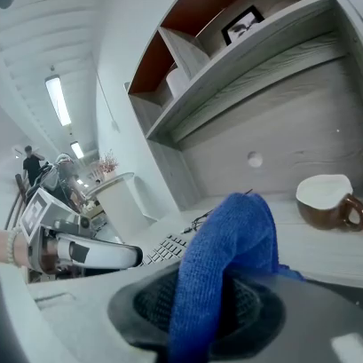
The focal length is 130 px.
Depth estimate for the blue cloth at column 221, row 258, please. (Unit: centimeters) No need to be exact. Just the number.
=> 7
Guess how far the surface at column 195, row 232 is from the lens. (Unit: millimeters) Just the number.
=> 343
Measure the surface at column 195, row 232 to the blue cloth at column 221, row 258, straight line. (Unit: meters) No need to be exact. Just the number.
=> 0.28
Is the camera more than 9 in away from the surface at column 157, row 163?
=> Yes
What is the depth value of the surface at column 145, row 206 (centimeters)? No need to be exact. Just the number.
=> 179
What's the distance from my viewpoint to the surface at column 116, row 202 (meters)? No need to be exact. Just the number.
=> 1.11
